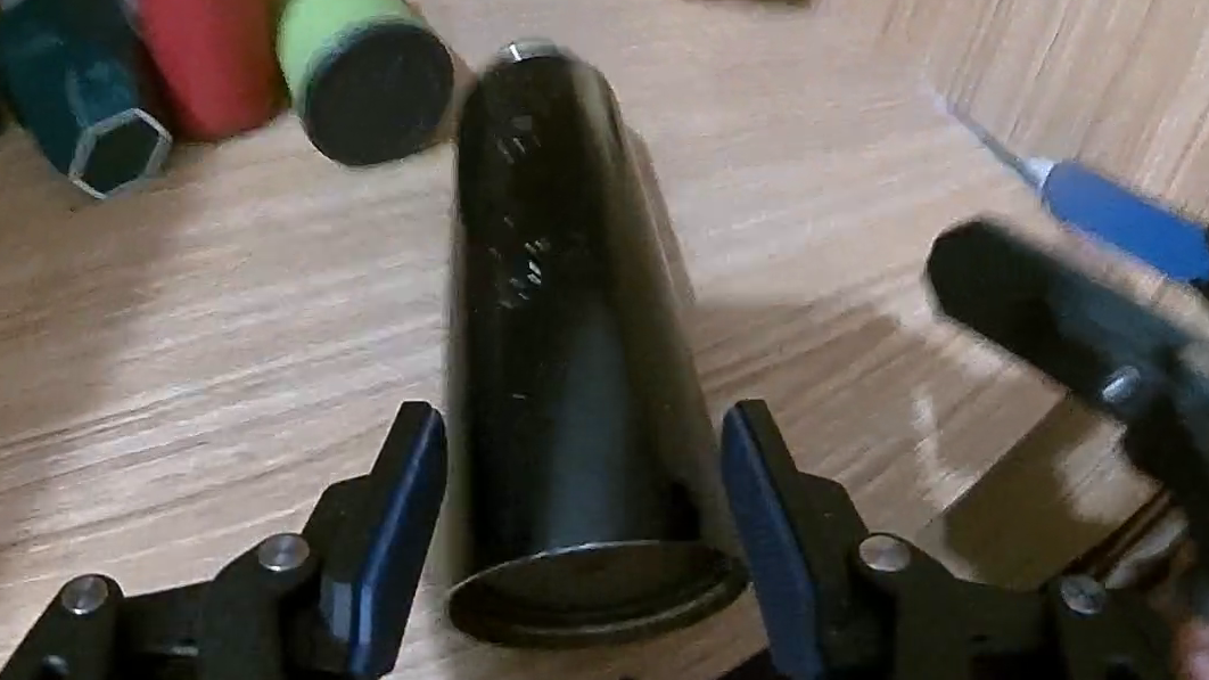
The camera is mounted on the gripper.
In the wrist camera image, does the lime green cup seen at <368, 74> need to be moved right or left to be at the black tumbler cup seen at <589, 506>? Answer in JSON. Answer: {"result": "right"}
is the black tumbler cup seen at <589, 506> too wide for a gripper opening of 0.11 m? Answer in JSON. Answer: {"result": false}
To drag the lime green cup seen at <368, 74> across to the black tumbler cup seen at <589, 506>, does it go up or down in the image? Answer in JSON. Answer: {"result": "down"}
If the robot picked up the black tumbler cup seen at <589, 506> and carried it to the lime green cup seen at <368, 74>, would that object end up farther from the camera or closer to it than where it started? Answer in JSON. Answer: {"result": "farther"}
